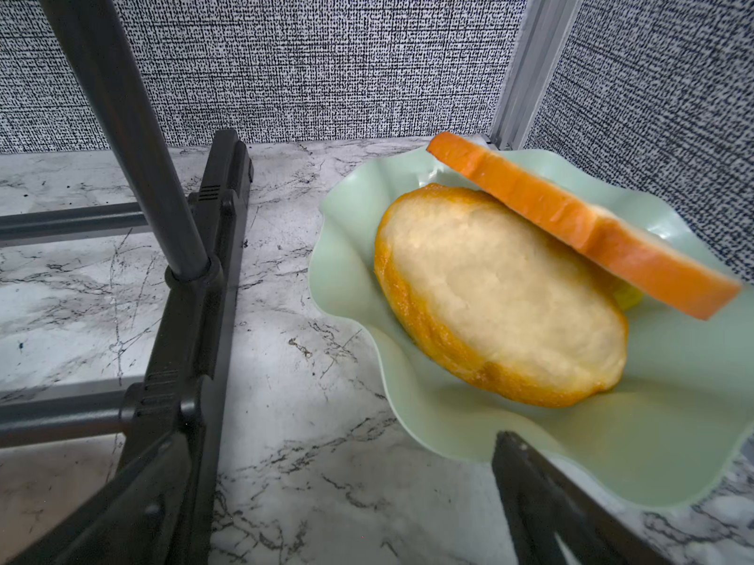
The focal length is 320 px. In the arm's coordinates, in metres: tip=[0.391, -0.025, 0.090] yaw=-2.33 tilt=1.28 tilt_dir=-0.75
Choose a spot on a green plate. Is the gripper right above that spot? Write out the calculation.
Green plate: pixel (656, 436)
Spot straight below the gripper: (344, 517)
Error right in the picture ≈ 0.120 m
Error up in the picture ≈ 0.016 m
Picture right, in the arm's axes = (cos(yaw), sin(yaw)) = (cos(-2.33), sin(-2.33)) = (-0.688, -0.725)
Picture up, in the arm's axes = (-sin(yaw), cos(yaw)) = (0.725, -0.688)
Move = error right × picture right + error up × picture up = 0.120 × (-0.688, -0.725) + 0.016 × (0.725, -0.688) = (-0.071, -0.098) m
Target = tip + move = (0.391, -0.025) + (-0.071, -0.098) = (0.320, -0.123) m
Distance to move = √((-0.071)² + (-0.098)²) = 0.121 m
Lined up (within 0.02 m)? 0.121 ≥ 0.02, so no
